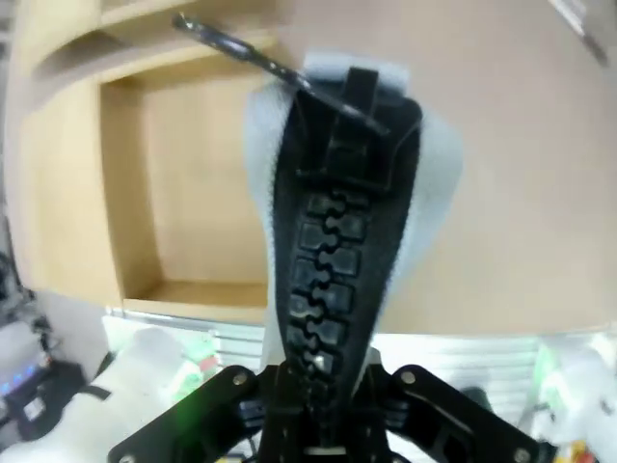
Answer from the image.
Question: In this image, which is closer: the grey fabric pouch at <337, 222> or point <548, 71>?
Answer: The grey fabric pouch at <337, 222>

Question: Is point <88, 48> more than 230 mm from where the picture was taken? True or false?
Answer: True

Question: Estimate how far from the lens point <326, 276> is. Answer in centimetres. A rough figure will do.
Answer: 8 cm

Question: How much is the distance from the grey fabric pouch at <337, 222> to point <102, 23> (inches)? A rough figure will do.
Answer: 14 in

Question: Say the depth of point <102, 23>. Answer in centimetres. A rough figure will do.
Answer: 25 cm

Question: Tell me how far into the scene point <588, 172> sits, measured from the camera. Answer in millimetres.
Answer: 308 mm

